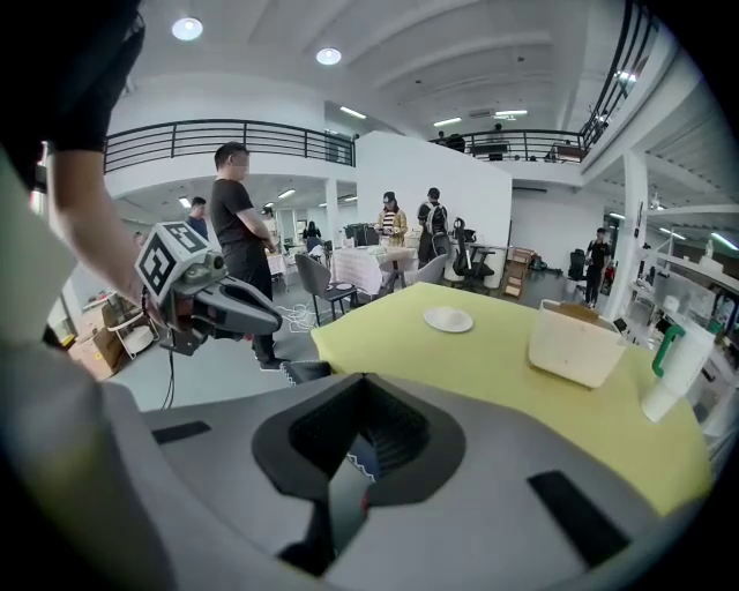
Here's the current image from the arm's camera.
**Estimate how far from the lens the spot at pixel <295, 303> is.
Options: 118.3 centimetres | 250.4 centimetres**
250.4 centimetres

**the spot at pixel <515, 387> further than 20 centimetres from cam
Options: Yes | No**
Yes

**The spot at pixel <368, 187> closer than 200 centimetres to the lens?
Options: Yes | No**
No

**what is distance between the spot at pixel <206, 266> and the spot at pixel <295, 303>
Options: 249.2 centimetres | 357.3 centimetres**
249.2 centimetres

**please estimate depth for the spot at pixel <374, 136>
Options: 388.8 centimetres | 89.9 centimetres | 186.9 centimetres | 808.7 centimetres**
388.8 centimetres

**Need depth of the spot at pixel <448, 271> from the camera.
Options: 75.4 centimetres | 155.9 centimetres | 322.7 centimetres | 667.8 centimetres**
322.7 centimetres

